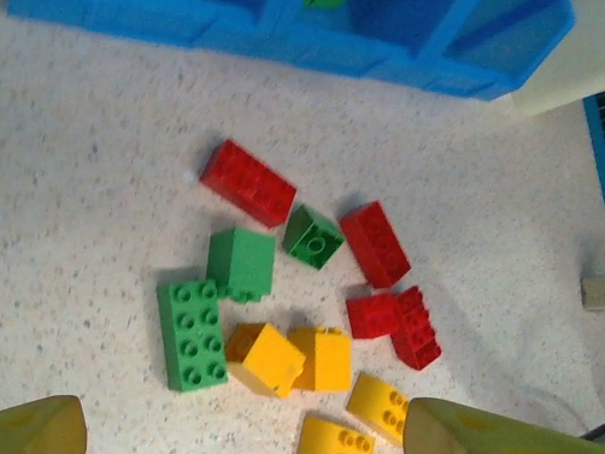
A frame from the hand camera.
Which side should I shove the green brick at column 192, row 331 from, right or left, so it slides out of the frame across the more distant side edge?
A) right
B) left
B
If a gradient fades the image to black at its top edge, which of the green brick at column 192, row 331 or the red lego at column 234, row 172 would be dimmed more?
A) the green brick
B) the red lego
B
